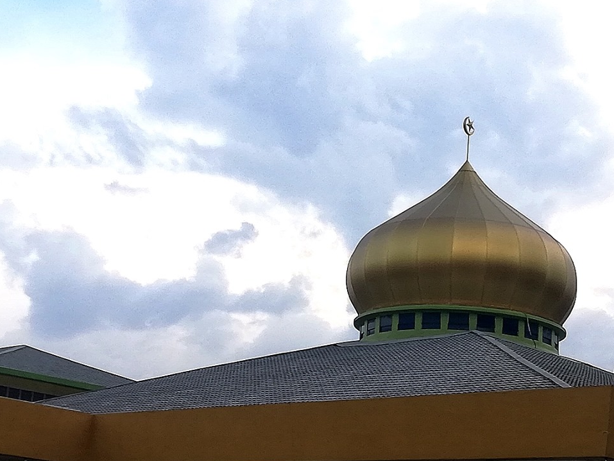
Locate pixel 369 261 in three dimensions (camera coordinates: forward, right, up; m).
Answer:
(30.26, 1.45, -0.72)

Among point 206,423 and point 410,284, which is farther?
point 410,284

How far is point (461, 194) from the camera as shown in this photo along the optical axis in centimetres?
3039

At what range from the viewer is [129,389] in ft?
98.4

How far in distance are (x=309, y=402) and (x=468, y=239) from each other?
26.7 ft

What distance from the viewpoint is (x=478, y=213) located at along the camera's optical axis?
2955 centimetres

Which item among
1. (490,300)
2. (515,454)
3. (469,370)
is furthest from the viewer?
(490,300)

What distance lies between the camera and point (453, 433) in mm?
20206

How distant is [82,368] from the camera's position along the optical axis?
37704mm

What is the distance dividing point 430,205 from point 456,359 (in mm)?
6889

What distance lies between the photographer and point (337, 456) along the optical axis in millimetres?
21476

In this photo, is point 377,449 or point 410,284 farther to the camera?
point 410,284

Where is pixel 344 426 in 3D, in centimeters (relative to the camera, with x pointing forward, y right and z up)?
(2158, 62, -320)

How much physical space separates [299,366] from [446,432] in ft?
27.1

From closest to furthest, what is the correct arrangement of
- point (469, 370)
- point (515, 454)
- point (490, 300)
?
point (515, 454)
point (469, 370)
point (490, 300)

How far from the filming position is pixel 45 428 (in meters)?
24.6

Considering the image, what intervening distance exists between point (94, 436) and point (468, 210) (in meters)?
9.83

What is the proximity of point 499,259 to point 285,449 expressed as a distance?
8.49 m

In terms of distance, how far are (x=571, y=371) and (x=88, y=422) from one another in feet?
30.4

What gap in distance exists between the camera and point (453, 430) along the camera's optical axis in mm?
20206

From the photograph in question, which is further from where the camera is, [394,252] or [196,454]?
[394,252]

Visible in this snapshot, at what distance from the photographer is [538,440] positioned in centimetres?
1933

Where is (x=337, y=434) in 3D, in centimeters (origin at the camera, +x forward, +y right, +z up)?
(2163, 51, -334)
